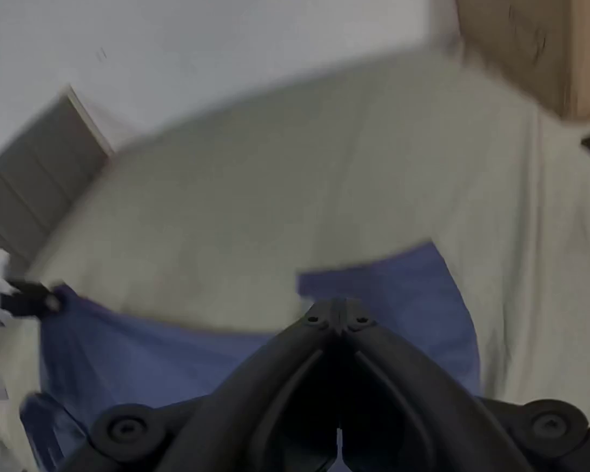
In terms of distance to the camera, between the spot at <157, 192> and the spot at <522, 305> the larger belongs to the spot at <157, 192>.
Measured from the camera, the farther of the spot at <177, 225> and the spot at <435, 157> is the spot at <177, 225>.
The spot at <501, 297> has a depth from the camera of 262 mm.
